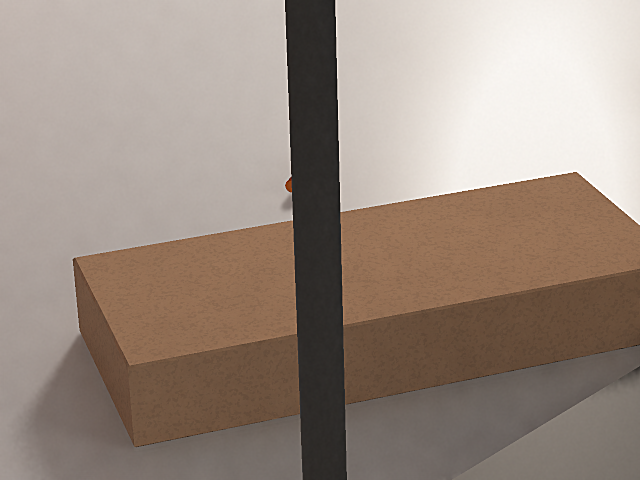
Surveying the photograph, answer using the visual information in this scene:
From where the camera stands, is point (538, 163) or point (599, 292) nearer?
point (599, 292)

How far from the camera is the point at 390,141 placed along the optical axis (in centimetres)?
85.3

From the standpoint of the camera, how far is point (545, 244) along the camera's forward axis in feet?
2.229

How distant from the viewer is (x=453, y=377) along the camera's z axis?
652mm

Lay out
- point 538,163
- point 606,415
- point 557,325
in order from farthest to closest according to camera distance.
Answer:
point 538,163 → point 557,325 → point 606,415

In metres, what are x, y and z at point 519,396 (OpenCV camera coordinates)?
(0.070, 0.055, 0.644)

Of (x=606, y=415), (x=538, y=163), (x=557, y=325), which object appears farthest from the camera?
(x=538, y=163)

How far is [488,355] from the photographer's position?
0.653 metres

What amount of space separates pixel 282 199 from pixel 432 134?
9.8 centimetres

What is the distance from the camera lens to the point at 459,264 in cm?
66.7

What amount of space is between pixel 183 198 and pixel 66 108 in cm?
12.7

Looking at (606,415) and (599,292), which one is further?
(599,292)

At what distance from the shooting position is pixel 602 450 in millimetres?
589

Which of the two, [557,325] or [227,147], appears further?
[227,147]

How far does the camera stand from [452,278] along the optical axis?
0.657 m

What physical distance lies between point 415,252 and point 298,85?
0.215 meters

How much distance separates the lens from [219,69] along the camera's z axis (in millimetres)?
944

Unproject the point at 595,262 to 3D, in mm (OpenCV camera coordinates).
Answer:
(100, 8, 665)

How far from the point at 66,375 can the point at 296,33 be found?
242 millimetres

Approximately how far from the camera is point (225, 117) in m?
0.885

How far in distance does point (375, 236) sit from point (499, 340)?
6.8cm

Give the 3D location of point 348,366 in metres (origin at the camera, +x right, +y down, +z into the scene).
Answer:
(0.010, 0.044, 0.635)

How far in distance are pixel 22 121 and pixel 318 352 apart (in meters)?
0.419
